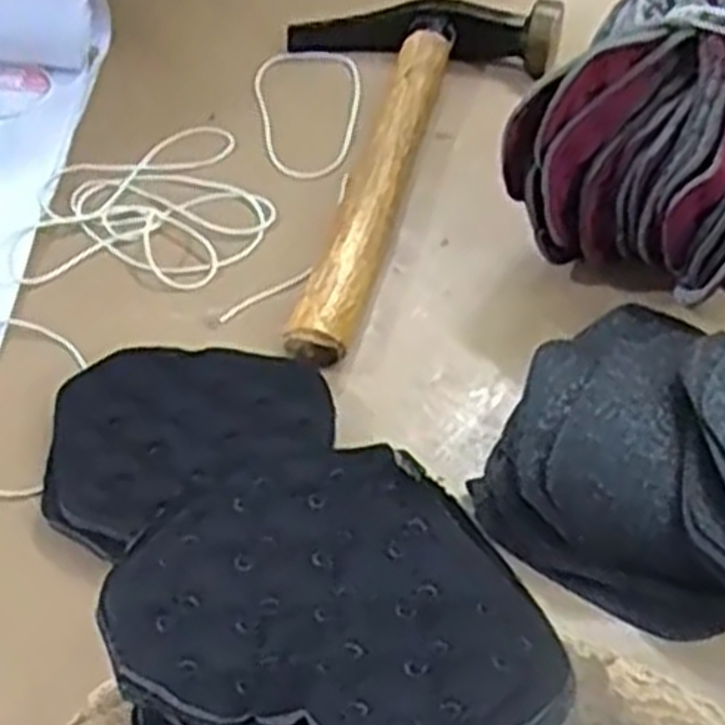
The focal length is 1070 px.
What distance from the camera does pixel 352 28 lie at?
55.6cm

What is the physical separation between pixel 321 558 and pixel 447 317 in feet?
0.660

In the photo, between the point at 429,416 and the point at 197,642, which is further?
the point at 429,416

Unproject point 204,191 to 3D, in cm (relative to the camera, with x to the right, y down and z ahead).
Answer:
(-7.3, -7.8, 49.2)

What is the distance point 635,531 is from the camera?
1.171 ft

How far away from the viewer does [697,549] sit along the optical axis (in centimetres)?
34.7

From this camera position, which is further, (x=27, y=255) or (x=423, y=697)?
(x=27, y=255)

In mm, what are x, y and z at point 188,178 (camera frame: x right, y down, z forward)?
(-81, -85, 499)

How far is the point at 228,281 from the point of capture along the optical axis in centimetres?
45.9

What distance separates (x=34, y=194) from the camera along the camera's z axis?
48.0 cm

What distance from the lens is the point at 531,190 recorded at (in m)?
0.428

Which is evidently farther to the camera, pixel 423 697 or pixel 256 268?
pixel 256 268

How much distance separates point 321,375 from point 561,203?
113 mm

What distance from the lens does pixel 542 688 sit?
226mm

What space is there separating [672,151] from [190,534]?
245 mm

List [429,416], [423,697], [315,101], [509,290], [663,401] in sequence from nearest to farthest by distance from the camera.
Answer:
[423,697] < [663,401] < [429,416] < [509,290] < [315,101]

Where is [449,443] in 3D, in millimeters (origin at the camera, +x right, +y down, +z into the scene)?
(32, 31, 408)

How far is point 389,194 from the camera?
47.0 centimetres

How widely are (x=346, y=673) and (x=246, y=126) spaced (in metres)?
0.346

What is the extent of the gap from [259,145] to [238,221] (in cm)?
5.2

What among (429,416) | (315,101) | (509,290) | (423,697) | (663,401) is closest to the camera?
(423,697)

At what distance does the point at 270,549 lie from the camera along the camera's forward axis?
0.874ft

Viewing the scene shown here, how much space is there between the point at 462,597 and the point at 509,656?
0.070 feet
